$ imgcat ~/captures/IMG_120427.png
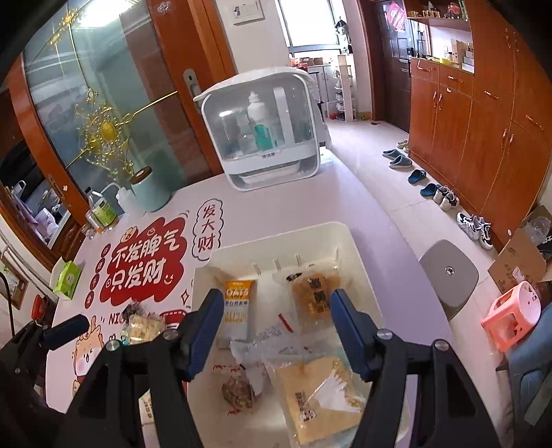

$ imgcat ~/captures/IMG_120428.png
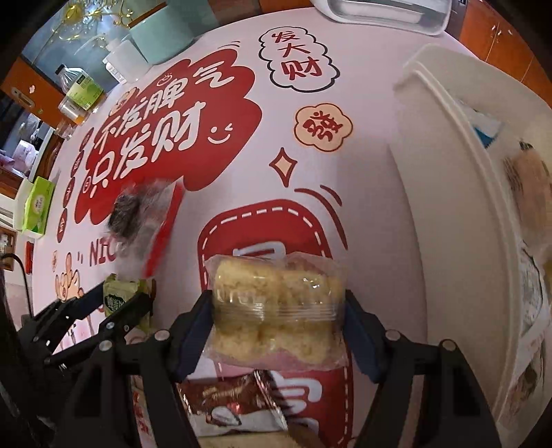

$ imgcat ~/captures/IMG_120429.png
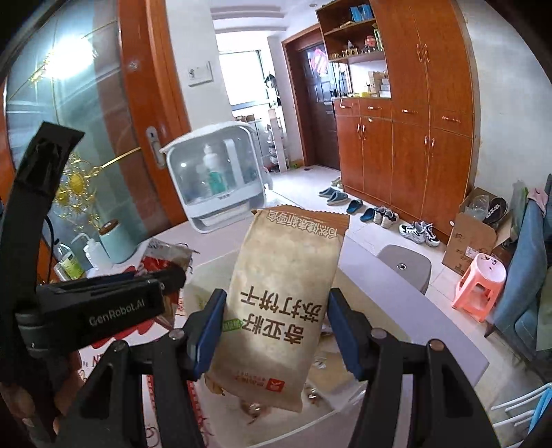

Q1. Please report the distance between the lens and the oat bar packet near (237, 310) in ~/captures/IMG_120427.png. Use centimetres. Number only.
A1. 32.3

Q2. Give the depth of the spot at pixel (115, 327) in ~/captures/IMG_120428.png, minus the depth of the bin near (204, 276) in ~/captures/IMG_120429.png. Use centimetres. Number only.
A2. -28.5

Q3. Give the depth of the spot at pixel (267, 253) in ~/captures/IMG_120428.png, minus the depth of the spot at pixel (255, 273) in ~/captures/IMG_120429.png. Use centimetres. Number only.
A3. 3.4

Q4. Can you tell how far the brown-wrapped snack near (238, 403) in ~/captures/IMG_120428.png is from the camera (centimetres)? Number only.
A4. 10.7

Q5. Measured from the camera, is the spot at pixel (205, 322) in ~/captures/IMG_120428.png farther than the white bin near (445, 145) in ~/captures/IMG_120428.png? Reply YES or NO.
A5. NO.

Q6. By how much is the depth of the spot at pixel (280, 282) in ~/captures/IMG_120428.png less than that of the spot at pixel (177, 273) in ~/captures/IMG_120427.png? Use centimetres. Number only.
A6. 32.8

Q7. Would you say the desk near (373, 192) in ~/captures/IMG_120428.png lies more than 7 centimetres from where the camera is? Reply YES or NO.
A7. YES.

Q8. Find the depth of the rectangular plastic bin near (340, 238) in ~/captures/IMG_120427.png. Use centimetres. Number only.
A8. 31.8

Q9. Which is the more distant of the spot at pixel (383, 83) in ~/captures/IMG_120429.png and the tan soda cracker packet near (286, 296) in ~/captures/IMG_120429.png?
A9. spot at pixel (383, 83) in ~/captures/IMG_120429.png

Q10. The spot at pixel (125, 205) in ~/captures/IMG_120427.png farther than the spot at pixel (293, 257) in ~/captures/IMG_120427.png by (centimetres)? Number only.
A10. 23.7

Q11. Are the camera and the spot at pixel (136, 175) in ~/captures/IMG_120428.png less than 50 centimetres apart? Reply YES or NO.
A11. YES.

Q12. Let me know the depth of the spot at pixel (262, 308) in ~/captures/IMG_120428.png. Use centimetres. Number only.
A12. 10.0

